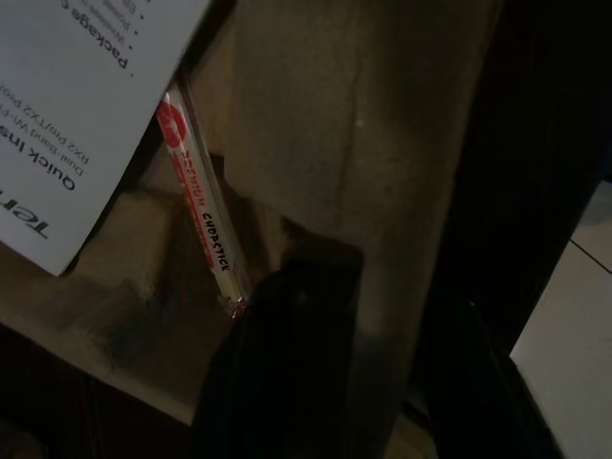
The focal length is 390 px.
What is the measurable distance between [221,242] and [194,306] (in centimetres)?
2.4

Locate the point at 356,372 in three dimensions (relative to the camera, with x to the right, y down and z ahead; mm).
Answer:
(9, 27, 73)

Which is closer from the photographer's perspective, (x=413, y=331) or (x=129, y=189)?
(x=413, y=331)

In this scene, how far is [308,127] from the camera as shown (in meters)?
0.063

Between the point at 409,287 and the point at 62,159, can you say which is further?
the point at 62,159

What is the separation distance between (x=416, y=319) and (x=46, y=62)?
10.5 centimetres

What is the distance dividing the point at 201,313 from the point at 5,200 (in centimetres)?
6.6

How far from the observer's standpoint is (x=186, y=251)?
0.389 ft

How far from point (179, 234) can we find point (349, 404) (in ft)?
0.227

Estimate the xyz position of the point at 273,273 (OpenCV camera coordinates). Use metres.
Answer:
(-0.010, 0.013, 0.109)

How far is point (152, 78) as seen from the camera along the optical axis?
9.5 centimetres

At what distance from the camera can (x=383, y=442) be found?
78 millimetres

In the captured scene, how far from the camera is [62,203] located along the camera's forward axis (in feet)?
0.375

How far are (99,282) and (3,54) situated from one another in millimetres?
65

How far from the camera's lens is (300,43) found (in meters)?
0.059

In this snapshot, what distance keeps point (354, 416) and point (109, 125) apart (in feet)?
0.305

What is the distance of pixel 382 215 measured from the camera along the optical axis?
62 millimetres

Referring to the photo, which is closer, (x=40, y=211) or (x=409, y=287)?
(x=409, y=287)

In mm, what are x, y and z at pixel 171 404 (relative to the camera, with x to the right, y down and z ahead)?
(-36, 46, 100)

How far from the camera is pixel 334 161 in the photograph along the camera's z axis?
0.062m

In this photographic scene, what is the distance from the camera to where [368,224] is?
0.063m
